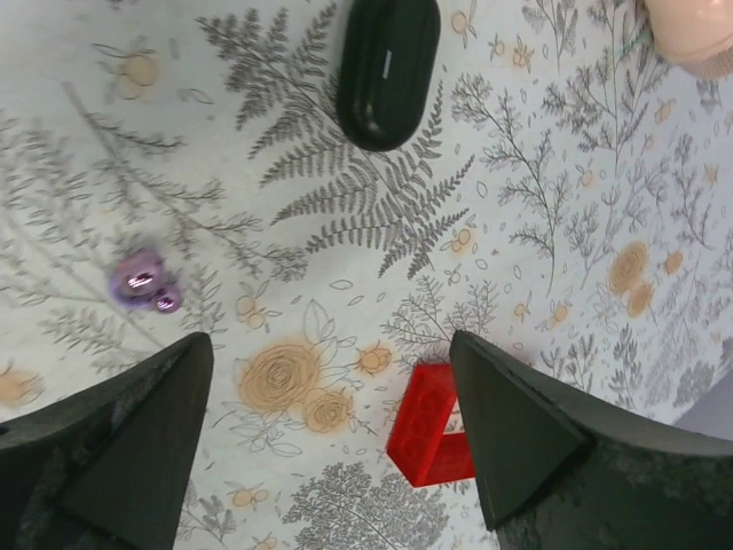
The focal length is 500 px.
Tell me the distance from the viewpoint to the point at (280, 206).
21.6 cm
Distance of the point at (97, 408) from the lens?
8.3 cm
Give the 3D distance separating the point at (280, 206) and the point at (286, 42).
6.6 cm
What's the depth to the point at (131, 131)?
17.6 cm
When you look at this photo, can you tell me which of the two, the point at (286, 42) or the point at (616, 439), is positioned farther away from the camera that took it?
The point at (286, 42)
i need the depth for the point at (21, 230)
16.9 cm
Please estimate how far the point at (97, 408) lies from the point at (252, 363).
15.8 cm
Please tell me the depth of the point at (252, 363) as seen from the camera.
24.0 cm
